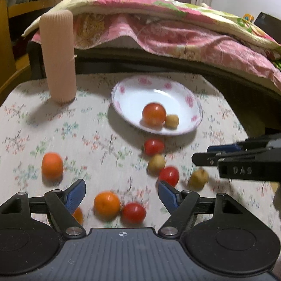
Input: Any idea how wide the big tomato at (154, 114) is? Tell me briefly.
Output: Roughly 42 mm.
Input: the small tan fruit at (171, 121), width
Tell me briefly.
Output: Probably around 26 mm.
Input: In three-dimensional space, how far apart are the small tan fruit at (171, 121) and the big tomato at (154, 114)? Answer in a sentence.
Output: I get 38 mm.
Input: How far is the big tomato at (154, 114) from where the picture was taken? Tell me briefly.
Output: About 260 mm.
